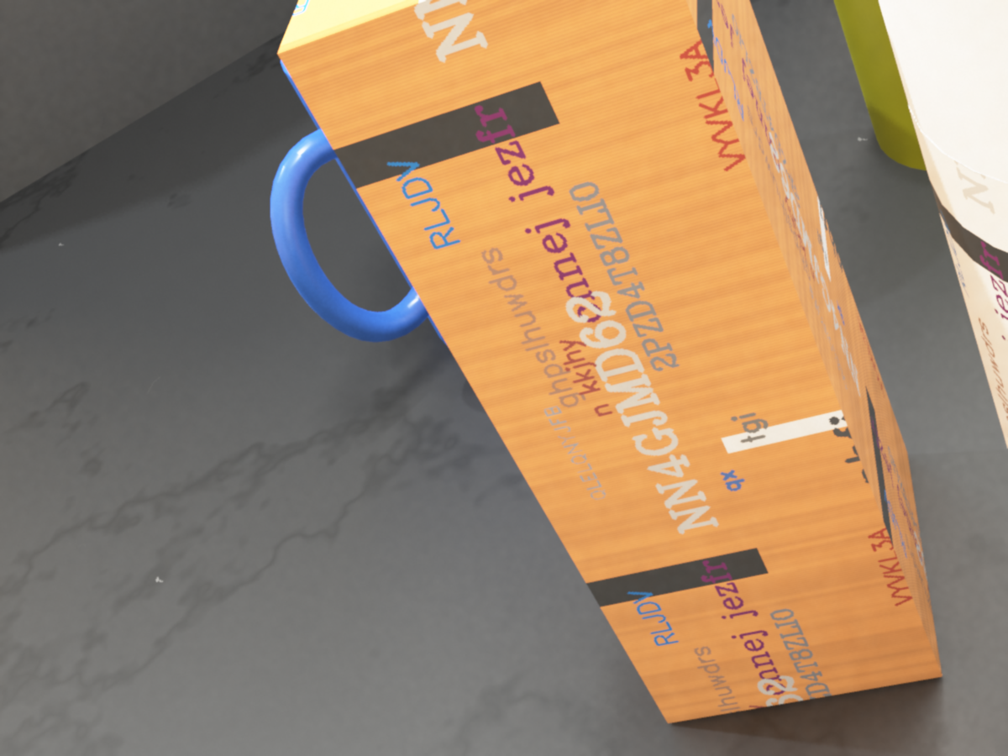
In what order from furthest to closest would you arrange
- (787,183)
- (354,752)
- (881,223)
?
(881,223)
(354,752)
(787,183)

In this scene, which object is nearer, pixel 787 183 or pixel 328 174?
pixel 787 183

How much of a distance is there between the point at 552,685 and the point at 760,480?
11.0cm

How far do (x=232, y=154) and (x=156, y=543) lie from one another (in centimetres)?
26.5

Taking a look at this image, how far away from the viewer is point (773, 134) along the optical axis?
29.3cm

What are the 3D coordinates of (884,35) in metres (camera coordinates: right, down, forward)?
(0.116, -0.104, 0.450)

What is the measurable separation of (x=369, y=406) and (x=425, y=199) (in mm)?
254

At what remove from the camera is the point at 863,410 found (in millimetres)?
322

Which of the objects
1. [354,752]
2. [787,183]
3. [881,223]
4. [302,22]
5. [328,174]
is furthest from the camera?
[328,174]

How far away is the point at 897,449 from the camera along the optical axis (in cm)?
37.1

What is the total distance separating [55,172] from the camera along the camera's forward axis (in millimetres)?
785

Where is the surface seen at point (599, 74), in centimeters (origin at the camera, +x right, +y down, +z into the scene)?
(1.6, -5.0, 24.3)

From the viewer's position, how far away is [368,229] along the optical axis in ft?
1.98

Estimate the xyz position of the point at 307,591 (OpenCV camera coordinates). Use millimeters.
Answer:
(-60, 66, 453)

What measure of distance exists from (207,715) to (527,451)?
0.18 m

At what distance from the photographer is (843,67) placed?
545 mm

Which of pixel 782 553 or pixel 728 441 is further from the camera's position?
pixel 782 553

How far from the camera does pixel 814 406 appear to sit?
28.7cm

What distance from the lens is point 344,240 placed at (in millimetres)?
604

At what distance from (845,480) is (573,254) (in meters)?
0.08

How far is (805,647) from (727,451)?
0.214 feet

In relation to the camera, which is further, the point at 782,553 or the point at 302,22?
the point at 782,553

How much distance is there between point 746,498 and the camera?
0.31 meters
